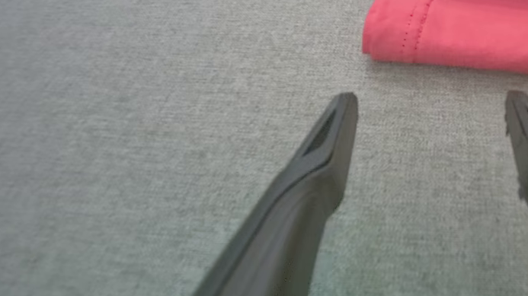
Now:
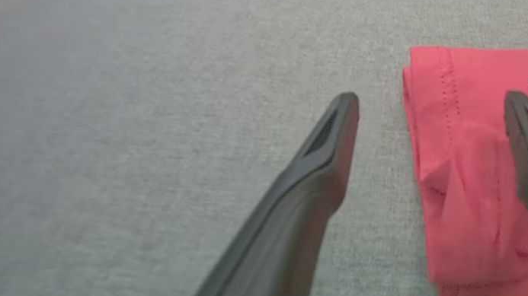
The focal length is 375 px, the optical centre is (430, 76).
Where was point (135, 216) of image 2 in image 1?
[116, 76]
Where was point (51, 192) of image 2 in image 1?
[43, 61]
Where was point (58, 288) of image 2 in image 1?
[44, 129]
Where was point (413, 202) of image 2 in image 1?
[370, 69]
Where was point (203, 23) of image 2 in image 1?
out of view
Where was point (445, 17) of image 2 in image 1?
out of view
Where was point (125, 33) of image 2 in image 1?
out of view
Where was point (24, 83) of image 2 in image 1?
out of view
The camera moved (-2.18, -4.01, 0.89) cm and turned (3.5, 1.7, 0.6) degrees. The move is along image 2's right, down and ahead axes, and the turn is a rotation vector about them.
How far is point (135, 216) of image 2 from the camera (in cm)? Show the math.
Match in image 1: (116, 76)
Lens distortion: too large to triangulate
Depth ~ 13.0 cm
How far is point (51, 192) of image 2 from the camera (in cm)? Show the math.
Match in image 1: (43, 61)
Lens distortion: too large to triangulate
Depth ~ 13.5 cm
